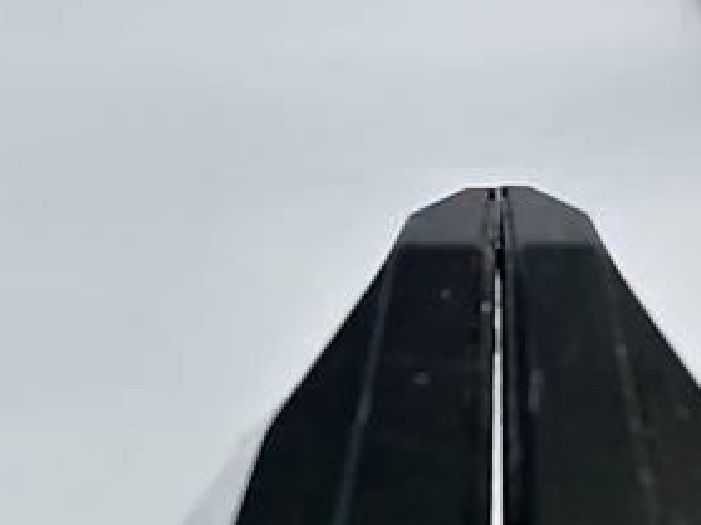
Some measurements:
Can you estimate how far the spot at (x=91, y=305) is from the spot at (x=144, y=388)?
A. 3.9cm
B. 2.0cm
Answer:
B
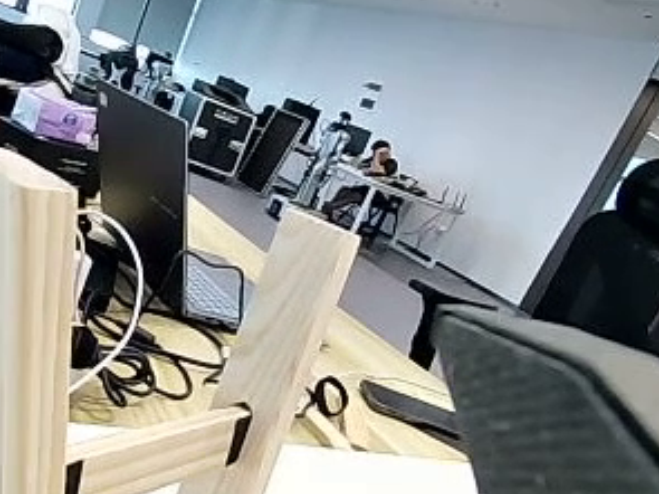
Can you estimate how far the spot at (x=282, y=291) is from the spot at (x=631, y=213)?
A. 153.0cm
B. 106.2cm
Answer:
A
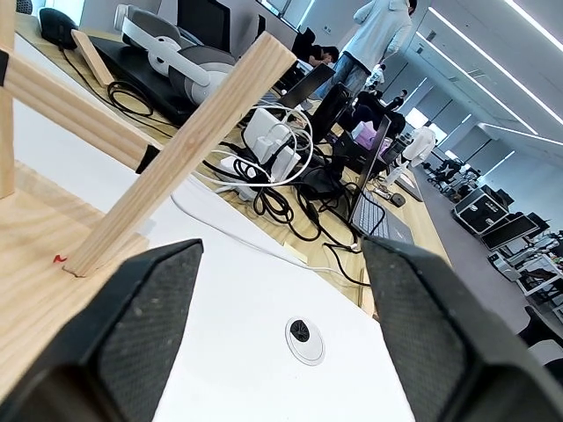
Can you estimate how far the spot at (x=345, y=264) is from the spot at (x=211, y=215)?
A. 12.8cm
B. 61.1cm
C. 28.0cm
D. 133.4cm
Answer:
C
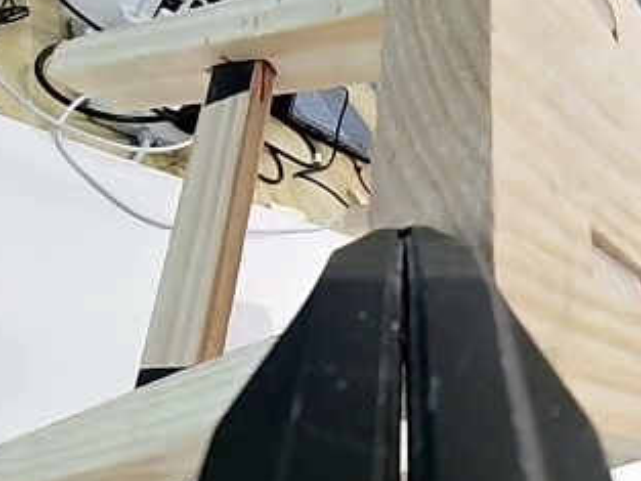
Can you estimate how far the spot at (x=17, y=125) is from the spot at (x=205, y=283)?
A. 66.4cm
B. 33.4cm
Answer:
B
